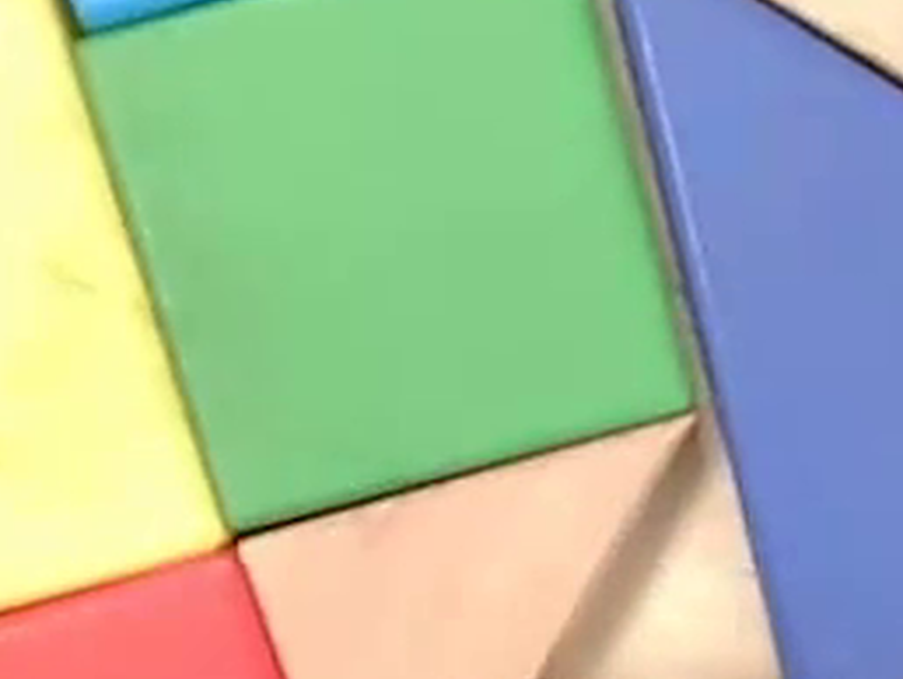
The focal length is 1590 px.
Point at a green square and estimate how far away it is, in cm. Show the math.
Pixel: (379, 180)
Edge pixels: (154, 288), (630, 157)
Size in pixels = √((630 - 154)² + (288 - 157)²) = 494 px
Actual size ≈ 3.6 cm
Distance = focal length × actual size / size in pixels = 1590 × 3.6 / 494 = 11.6 cm
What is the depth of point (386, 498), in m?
0.12
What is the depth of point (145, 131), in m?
0.11
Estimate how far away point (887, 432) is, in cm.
12.0
